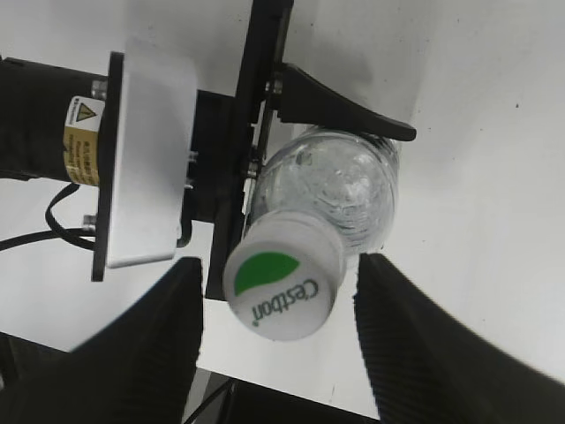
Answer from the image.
Estimate the straight-line distance from the gripper tips to the cap near [280, 288]. Measure in centimeters. Answer in a sentence.
=> The separation between the fingertips and the cap near [280, 288] measures 0.1cm.
